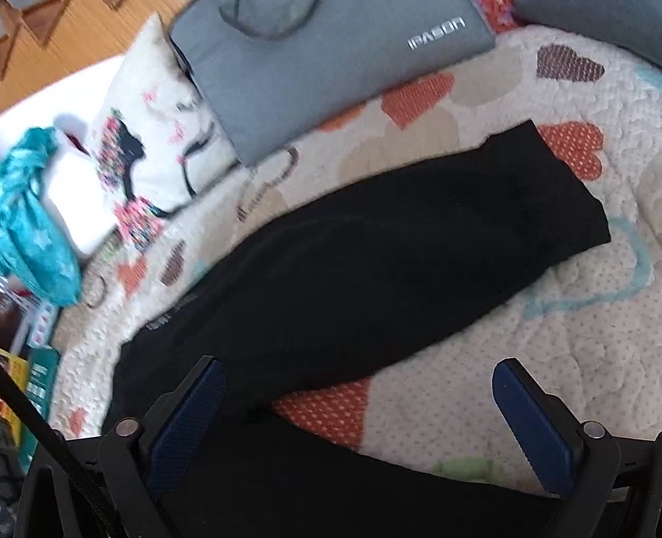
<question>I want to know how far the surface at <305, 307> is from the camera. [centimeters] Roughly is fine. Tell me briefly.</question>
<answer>In camera coordinates, the surface at <305, 307> has a depth of 21 centimeters.</answer>
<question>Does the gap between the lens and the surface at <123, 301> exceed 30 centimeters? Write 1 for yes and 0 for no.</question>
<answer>1</answer>
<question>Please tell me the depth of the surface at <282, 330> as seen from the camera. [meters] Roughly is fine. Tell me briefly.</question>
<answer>The range from the camera to the surface at <282, 330> is 0.21 meters.</answer>
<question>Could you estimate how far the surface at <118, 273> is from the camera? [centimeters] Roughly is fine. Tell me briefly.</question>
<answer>The surface at <118, 273> has a depth from the camera of 62 centimeters.</answer>
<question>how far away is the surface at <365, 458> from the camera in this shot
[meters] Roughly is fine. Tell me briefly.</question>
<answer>From the viewpoint of this photo, the surface at <365, 458> is 0.14 meters away.</answer>
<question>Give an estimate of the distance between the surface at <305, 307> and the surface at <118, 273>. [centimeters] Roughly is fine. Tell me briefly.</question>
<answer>A string stretched from the surface at <305, 307> to the surface at <118, 273> would measure 63 centimeters.</answer>
